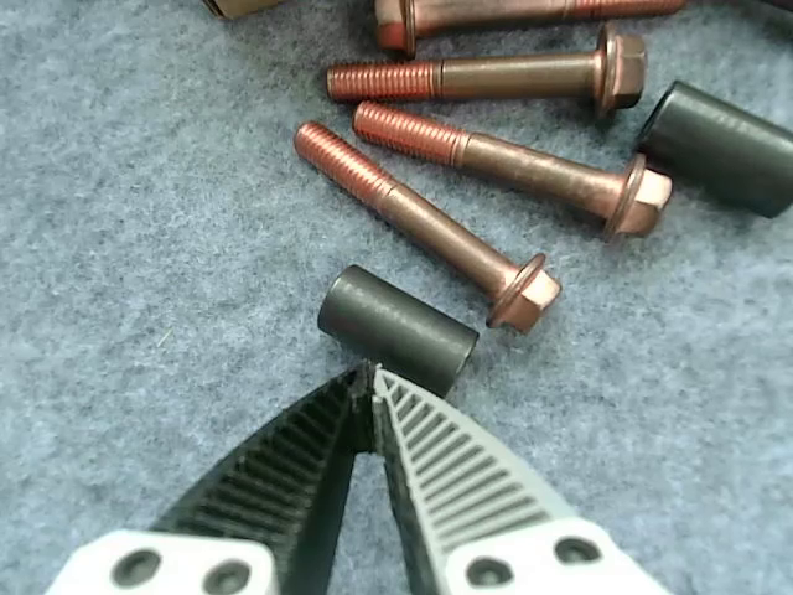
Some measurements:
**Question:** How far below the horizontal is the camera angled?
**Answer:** 81°.

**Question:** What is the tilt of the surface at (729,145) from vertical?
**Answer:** 79°.

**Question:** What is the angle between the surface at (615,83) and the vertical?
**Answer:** 65°.

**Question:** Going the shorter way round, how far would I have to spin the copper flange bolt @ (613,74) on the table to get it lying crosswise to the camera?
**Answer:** 0°.

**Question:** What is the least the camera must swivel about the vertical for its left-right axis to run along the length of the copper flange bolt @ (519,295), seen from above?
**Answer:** 43°.

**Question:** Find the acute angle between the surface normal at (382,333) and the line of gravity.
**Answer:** 15°.

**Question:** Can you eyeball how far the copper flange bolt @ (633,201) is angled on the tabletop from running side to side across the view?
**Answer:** 26°.

